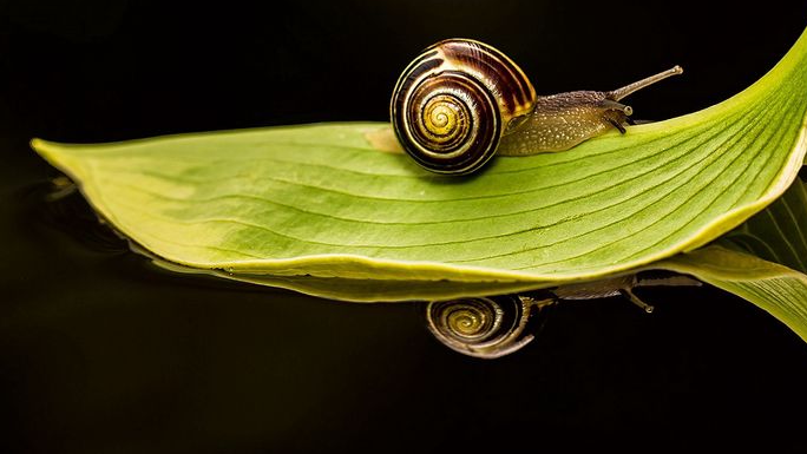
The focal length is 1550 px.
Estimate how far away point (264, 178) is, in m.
0.23
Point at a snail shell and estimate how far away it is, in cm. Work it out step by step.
Position in the image: (458, 104)
Endpoints: (401, 146), (517, 64)
Span in the image = √((517 − 401)² + (146 − 64)²) = 142 px
True span ≈ 2.0 cm
Distance = focal length × true span ÷ span in the image = 1550 × 2.0 ÷ 142 = 21.8 cm
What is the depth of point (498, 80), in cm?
21.9
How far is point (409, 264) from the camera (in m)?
0.20
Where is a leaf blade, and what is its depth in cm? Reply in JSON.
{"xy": [510, 199], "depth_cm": 21.7}
